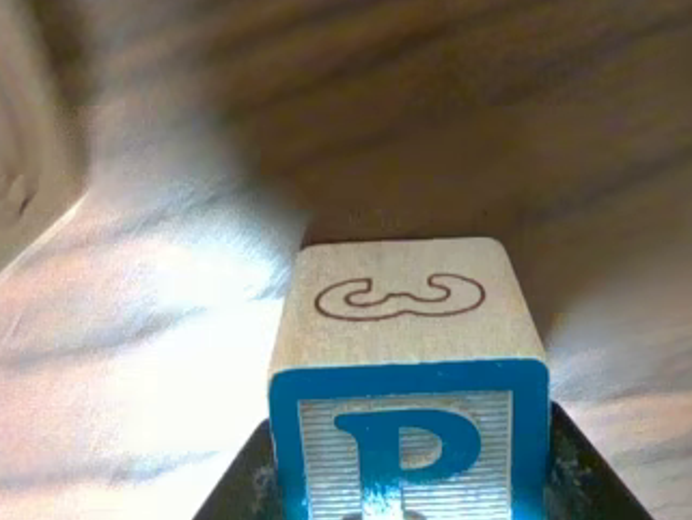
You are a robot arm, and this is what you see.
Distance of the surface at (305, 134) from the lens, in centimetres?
That's 9.3 cm.
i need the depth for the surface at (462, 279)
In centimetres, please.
It's about 9.0 cm away.
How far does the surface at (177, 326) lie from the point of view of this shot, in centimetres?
I'd say 10.8 cm.
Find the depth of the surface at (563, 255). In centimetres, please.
Somewhere near 9.8 cm.
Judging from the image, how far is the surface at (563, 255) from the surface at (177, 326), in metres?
Around 0.058 m.
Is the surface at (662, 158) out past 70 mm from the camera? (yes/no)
yes
